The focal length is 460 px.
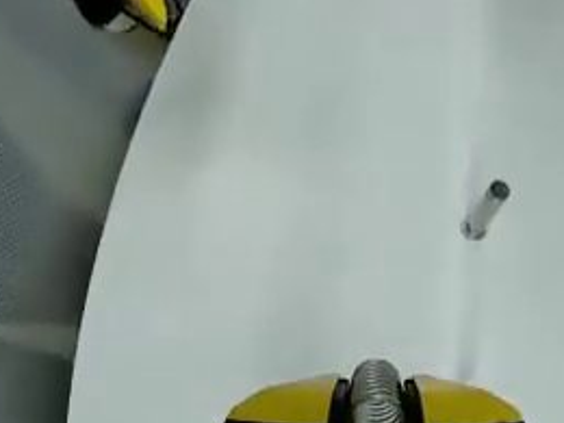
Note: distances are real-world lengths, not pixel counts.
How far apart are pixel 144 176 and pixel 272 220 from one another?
0.099m

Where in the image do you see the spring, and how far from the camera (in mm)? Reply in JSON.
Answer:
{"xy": [376, 406], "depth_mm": 105}

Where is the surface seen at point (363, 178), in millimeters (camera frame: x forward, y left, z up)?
(290, -52, 21)

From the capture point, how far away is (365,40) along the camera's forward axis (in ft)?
1.095

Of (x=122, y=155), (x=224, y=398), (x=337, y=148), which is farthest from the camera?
(x=122, y=155)

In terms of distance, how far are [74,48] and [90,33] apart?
17 mm

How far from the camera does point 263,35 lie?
349 millimetres

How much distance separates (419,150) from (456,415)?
0.230 meters

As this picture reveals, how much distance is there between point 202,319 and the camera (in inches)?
10.66

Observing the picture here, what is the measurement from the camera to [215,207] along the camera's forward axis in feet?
0.975

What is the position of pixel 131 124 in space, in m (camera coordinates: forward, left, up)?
(0.346, 0.121, 0.066)

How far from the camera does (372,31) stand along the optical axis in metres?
0.336

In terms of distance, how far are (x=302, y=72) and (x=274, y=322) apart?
0.180 m

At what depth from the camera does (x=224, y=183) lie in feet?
0.994

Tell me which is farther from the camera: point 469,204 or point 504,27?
point 504,27

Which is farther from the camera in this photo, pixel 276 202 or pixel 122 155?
pixel 122 155

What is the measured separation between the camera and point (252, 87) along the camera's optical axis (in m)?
0.330

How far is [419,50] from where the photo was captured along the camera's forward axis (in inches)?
12.72
